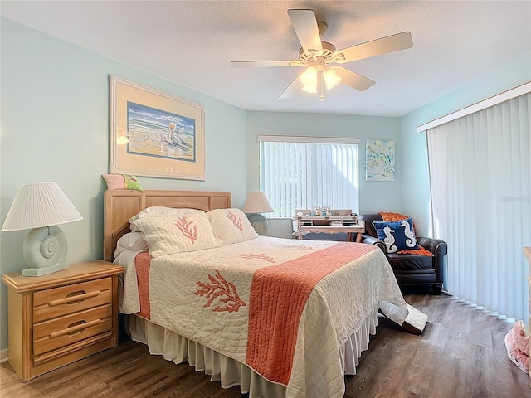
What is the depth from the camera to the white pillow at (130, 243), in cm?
242.4
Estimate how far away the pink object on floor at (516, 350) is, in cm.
205.5
